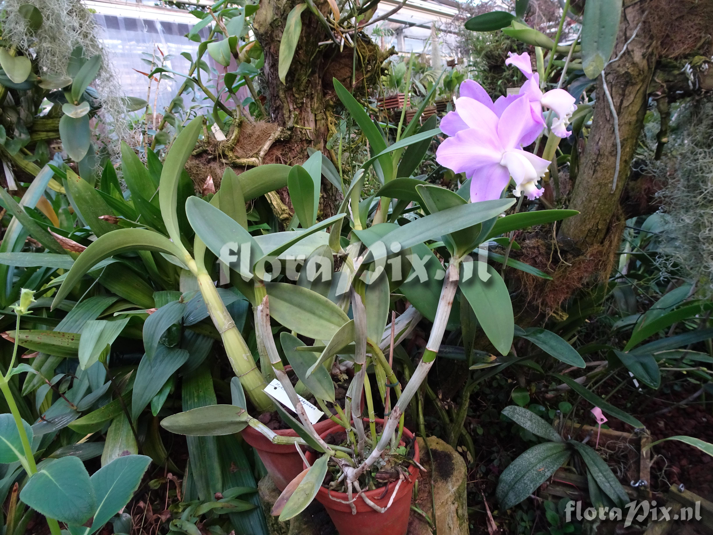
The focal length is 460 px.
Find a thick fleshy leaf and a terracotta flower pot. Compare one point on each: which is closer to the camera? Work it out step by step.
Thick fleshy leaf: pixel (440, 225), depth ≈ 38.4 cm
Terracotta flower pot: pixel (283, 454), depth ≈ 53.4 cm
Comparison: 38.4 < 53.4
Closer: thick fleshy leaf
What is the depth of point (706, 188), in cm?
63.1
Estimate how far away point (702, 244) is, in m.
0.652
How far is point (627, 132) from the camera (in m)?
0.623
